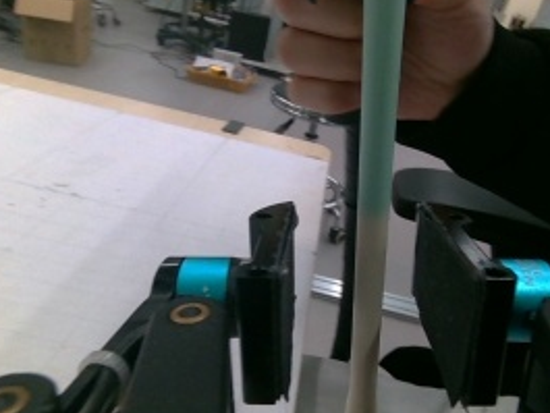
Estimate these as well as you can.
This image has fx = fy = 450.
closest to cam between the point at x=411, y=28 and the point at x=71, y=28?
point at x=411, y=28
closest to cam between the point at x=7, y=125 and the point at x=23, y=67?
point at x=7, y=125
Distance, the point at x=11, y=138 to the point at x=411, y=28? Use cm. Just the number.
37.9
Where along the depth axis is the point at x=428, y=94, counting from the camera? Use cm. Just the number.
22.4
From the camera, how far is the point at x=426, y=94? Use cm. Just the number.
22.4
